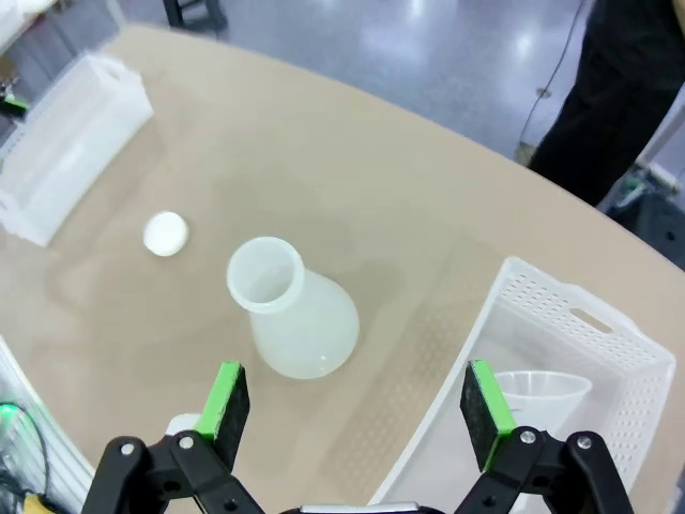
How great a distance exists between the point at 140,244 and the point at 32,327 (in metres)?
0.215

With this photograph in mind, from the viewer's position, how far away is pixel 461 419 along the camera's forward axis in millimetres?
346

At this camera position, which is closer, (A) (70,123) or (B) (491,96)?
(A) (70,123)

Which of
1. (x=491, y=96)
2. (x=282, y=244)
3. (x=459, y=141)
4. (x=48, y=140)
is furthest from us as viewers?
(x=491, y=96)

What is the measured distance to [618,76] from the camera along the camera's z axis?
57.4cm

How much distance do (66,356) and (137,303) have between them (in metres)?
0.131

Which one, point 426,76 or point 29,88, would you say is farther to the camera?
point 29,88

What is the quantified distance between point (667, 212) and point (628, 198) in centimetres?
47.4

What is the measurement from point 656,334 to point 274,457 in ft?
1.494

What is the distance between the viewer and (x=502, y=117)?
4.743ft

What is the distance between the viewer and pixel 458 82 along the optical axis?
60.17 inches

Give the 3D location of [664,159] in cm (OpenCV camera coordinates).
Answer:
(168.3, -55.0, 148.9)

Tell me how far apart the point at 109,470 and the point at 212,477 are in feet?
0.091

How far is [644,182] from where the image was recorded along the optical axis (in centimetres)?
143.6

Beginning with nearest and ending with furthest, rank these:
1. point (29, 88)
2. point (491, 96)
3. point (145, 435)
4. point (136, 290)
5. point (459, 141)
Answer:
point (145, 435) < point (136, 290) < point (459, 141) < point (491, 96) < point (29, 88)

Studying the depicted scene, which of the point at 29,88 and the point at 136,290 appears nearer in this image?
the point at 136,290

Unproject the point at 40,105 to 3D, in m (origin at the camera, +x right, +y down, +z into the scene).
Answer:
(-0.513, -0.266, 0.469)

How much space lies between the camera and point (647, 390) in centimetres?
29.1

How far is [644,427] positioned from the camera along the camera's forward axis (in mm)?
264

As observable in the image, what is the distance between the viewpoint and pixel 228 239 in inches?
16.95

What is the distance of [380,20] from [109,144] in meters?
1.734

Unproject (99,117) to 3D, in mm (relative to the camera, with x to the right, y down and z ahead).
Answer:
(-337, -201, 432)

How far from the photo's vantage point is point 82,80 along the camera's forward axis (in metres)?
0.521
